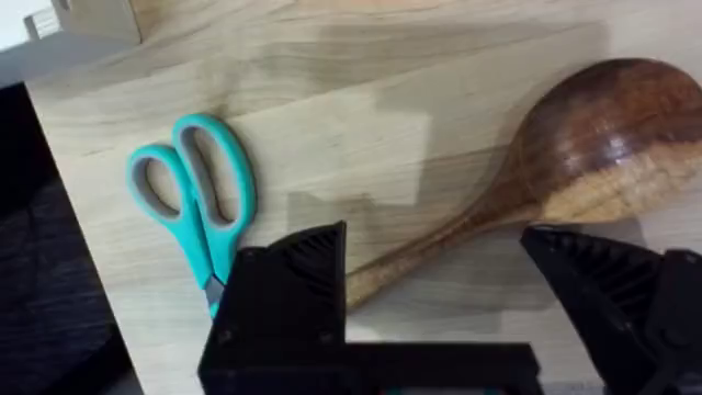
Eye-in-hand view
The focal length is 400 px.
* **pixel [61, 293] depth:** 58 inches
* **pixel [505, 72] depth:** 7 inches
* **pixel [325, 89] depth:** 8 inches
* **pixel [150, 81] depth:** 9 inches
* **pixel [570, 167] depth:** 7 inches
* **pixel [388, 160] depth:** 8 inches
